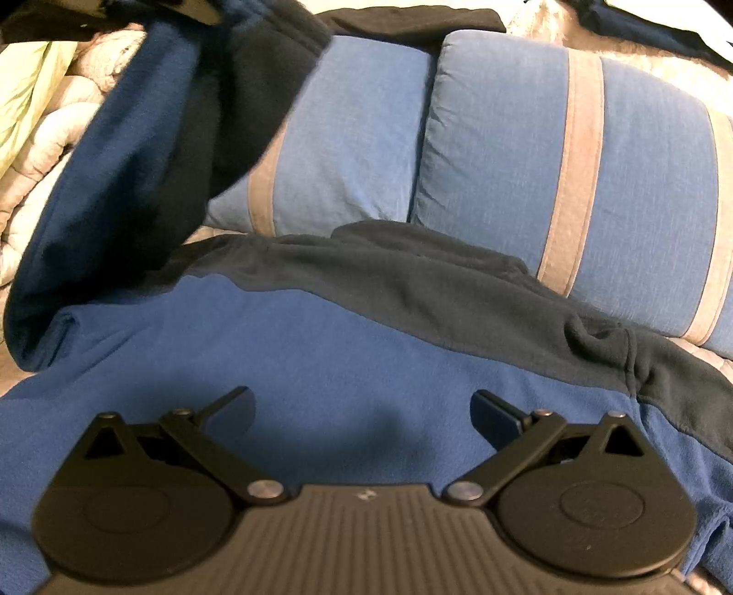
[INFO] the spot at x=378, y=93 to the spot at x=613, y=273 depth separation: 5.8 cm.
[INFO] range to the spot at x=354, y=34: 35.3 cm.
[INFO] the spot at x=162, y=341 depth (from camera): 22.2 cm.
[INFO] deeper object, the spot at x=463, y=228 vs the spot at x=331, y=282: The spot at x=463, y=228.
